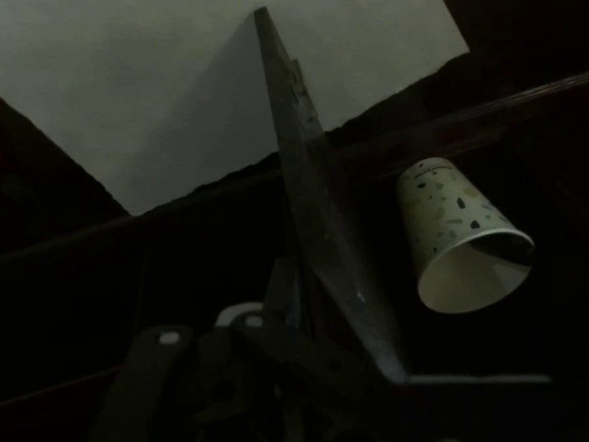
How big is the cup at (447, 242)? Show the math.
Actual span ≈ 12.1 cm
Edges: (397, 195), (505, 297)
Span in the image = √((505 - 397)² + (297 - 195)²) = 149 px
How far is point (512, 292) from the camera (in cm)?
34.0
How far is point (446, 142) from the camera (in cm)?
40.5
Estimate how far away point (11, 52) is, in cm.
29.5
